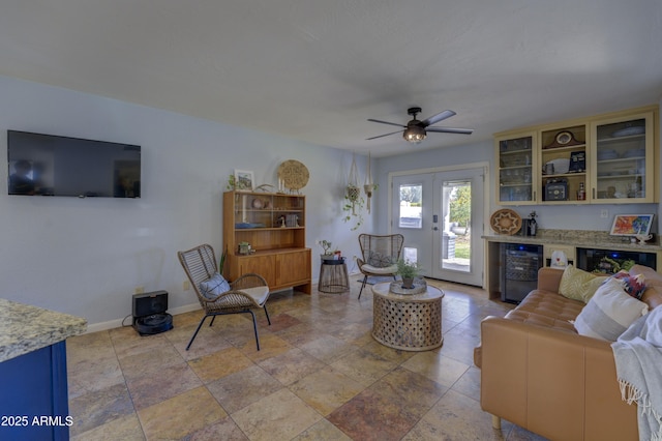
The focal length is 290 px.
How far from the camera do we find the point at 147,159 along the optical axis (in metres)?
3.39

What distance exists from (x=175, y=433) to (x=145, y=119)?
3.17m

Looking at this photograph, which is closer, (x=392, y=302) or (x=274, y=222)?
(x=392, y=302)

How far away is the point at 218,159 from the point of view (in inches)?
156

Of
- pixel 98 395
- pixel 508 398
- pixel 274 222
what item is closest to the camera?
pixel 508 398

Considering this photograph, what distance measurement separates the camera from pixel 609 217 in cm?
375

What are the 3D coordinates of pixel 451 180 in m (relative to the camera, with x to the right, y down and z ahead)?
(2.12, -0.70, 5.16)

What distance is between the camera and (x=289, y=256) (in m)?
4.26

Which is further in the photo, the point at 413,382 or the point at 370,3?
the point at 413,382

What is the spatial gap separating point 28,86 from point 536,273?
598 centimetres

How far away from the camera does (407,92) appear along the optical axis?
2.89 meters

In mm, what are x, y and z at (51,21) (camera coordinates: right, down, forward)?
(-1796, -1278, 1878)

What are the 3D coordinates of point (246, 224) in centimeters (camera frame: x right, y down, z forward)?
(-115, 5, 399)

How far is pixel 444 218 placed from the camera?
17.3 feet

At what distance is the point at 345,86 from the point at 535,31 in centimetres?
147

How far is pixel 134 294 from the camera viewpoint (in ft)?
10.8

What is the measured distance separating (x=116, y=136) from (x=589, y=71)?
4.60 m

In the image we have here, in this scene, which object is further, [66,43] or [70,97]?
[70,97]

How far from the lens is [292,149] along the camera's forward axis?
4766mm

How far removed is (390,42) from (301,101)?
131cm

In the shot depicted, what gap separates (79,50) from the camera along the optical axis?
2209 mm

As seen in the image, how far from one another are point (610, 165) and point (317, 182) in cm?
397

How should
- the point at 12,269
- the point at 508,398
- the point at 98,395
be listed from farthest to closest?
the point at 12,269, the point at 98,395, the point at 508,398
